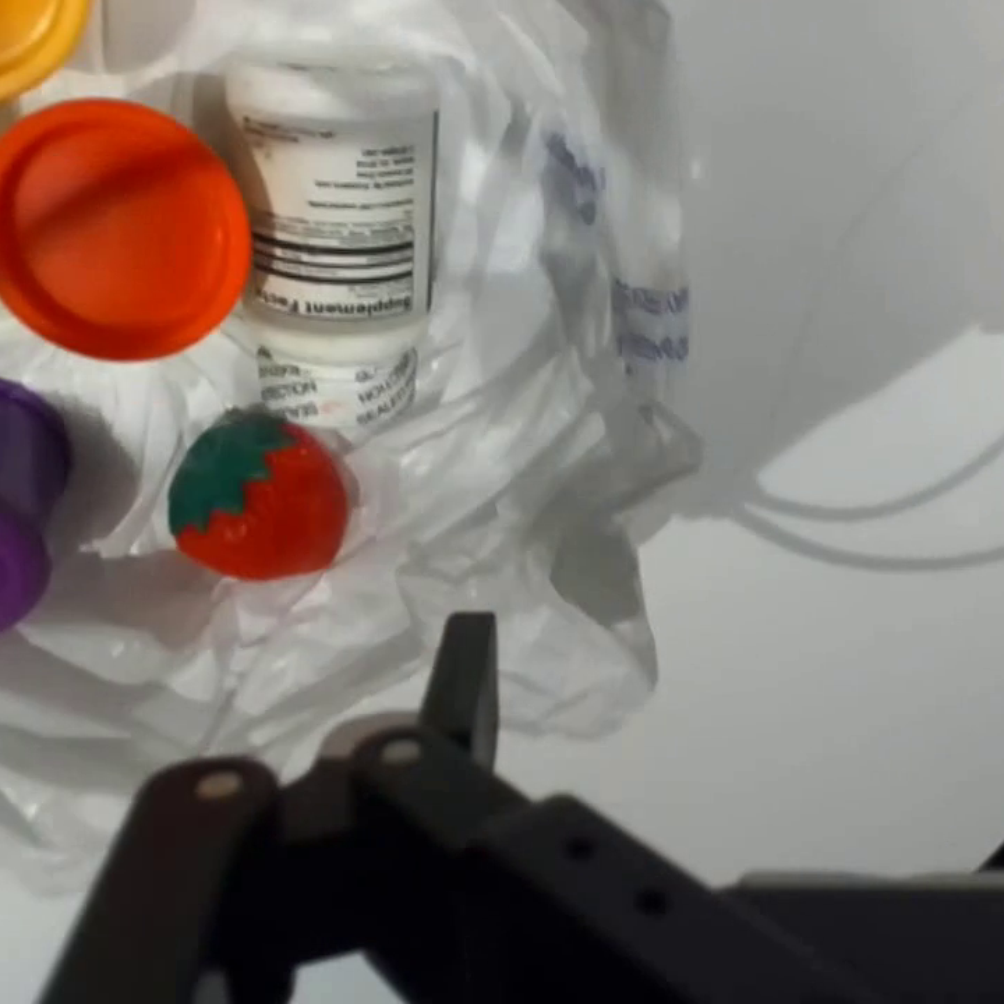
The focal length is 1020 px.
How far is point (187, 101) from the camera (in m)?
0.24
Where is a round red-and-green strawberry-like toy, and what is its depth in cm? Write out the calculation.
Pixel: (258, 492)
Opposite edges: (180, 464), (341, 536)
Size in the image = sqrt((341 - 180)**2 + (536 - 464)**2) = 176 px
True size ~ 4.8 cm
Distance = focal length * true size / size in the image = 1020 * 4.8 / 176 = 27.8 cm
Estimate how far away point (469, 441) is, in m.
0.29
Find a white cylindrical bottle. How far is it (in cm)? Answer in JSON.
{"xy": [332, 109], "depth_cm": 22.2}
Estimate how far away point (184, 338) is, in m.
0.22
